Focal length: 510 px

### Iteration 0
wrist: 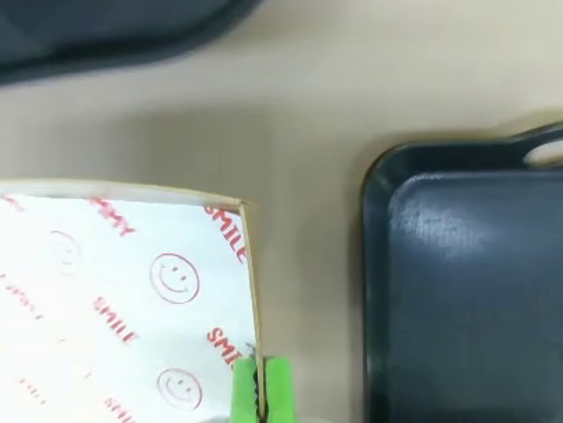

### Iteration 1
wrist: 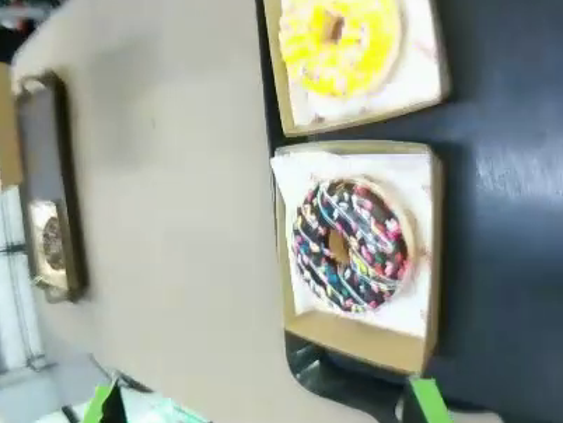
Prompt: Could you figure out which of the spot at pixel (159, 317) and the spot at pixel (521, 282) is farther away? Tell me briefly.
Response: the spot at pixel (159, 317)

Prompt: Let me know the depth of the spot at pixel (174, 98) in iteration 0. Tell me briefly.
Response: Somewhere near 28.9 cm.

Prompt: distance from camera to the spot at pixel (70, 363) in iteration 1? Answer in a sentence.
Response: I'd say 345.6 cm.

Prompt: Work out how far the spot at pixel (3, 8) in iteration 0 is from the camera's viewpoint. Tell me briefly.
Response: Estimated at 28.2 cm.

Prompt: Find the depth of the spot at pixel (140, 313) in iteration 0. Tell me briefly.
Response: About 15.4 cm from the camera.

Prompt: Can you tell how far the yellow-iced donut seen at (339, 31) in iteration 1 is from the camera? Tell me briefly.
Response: Close to 31.3 cm.

